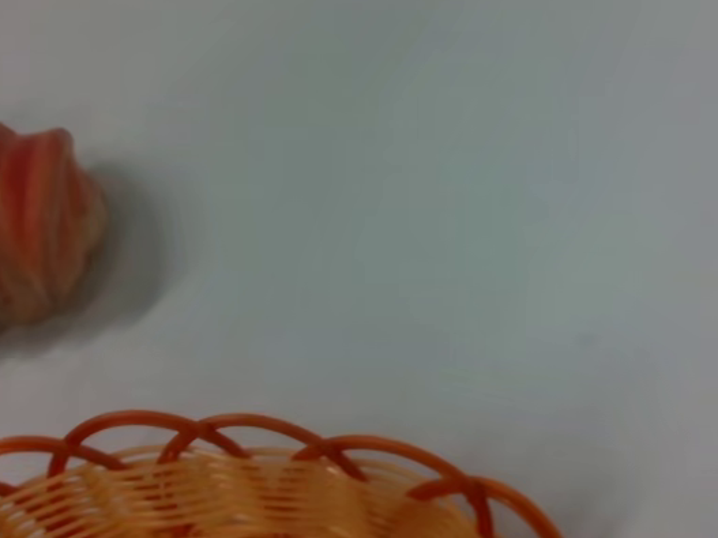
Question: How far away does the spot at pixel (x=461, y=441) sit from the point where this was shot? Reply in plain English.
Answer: The camera depth at the spot at pixel (x=461, y=441) is 0.231 m.

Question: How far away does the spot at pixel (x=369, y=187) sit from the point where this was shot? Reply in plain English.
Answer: The camera depth at the spot at pixel (x=369, y=187) is 0.261 m.

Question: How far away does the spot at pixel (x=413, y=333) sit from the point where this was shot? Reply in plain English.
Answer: The camera depth at the spot at pixel (x=413, y=333) is 0.243 m.

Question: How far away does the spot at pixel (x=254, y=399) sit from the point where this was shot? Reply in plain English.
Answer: The camera depth at the spot at pixel (x=254, y=399) is 0.242 m.

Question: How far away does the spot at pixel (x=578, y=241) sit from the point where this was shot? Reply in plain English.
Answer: The camera depth at the spot at pixel (x=578, y=241) is 0.246 m.

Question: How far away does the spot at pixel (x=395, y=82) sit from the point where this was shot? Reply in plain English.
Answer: The camera depth at the spot at pixel (x=395, y=82) is 0.273 m.

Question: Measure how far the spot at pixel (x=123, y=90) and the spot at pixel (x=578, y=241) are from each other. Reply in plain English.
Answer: The actual distance between the spot at pixel (x=123, y=90) and the spot at pixel (x=578, y=241) is close to 0.161 m.

